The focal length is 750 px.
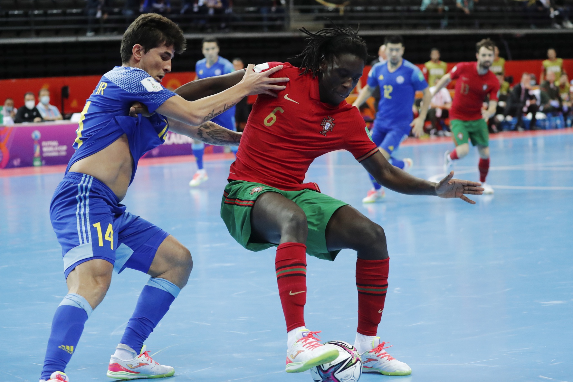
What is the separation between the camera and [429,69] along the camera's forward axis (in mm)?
19981

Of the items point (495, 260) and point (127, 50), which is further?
point (495, 260)

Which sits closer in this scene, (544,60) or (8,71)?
(8,71)

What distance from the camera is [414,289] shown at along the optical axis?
5.19m

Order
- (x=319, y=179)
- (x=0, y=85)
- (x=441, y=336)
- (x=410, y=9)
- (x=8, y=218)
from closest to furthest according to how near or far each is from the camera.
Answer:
(x=441, y=336)
(x=8, y=218)
(x=319, y=179)
(x=0, y=85)
(x=410, y=9)

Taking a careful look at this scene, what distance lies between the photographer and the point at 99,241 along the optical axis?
331 cm

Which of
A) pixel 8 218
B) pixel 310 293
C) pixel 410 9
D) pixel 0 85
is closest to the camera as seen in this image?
pixel 310 293

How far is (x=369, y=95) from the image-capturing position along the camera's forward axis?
33.3 ft

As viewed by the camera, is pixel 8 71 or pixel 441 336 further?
pixel 8 71

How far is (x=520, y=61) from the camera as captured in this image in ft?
82.4

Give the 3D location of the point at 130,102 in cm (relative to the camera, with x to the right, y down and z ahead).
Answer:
(-72, -41, 347)

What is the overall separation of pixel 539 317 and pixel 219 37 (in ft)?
54.8

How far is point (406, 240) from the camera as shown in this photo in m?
7.06

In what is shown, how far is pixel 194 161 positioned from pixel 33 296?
406 inches

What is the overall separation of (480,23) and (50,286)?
20704 mm

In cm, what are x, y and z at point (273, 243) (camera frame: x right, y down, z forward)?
(-6, 26, 368)

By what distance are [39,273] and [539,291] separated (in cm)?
385

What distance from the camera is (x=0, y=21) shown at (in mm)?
17878

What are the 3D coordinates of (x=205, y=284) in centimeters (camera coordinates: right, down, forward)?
(-60, 69, 554)

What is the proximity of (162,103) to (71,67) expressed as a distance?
17197 millimetres

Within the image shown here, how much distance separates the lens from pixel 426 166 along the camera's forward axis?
42.5ft

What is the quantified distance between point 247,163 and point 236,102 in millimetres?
321

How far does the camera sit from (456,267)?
5821 mm
